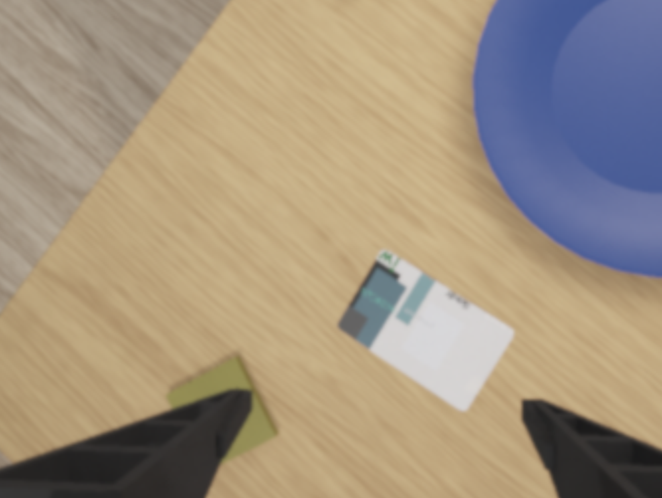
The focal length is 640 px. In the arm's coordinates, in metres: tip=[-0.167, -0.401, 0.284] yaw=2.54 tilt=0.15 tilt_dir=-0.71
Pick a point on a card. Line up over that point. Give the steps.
Card: at (425, 330)
Spot straight below the gripper: (446, 270)
Error right in the picture ~ -0.011 m
Error up in the picture ~ -0.034 m
Picture right, in the arm's axes = (cos(yaw), sin(yaw)) = (cos(2.54), sin(2.54)) = (-0.824, 0.566)
Picture up, in the arm's axes = (-sin(yaw), cos(yaw)) = (-0.566, -0.824)
Move = error right * picture right + error up * picture up = -0.011 * (-0.824, 0.566) + (-0.034) * (-0.566, -0.824) = (0.028, 0.022) m
New position = tip + move = (-0.167, -0.401) + (0.028, 0.022) = (-0.139, -0.379) m
Distance to move = sqrt(0.028**2 + 0.022**2) = 0.036 m
Lined up to begin with (within 0.02 m)? 0.036 >= 0.02, so no
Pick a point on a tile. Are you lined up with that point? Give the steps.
Tile: at (222, 379)
Spot straight below the gripper: (446, 270)
Error right in the picture ~ -0.129 m
Error up in the picture ~ -0.070 m
Picture right, in the arm's axes = (cos(yaw), sin(yaw)) = (cos(2.54), sin(2.54)) = (-0.824, 0.566)
Picture up, in the arm's axes = (-sin(yaw), cos(yaw)) = (-0.566, -0.824)
Move = error right * picture right + error up * picture up = -0.129 * (-0.824, 0.566) + (-0.070) * (-0.566, -0.824) = (0.146, -0.015) m
New position = tip + move = (-0.167, -0.401) + (0.146, -0.015) = (-0.021, -0.416) m
Distance to move = sqrt(0.146**2 + (-0.015)**2) = 0.147 m
Lined up (within 0.02 m)? 0.147 >= 0.02, so no
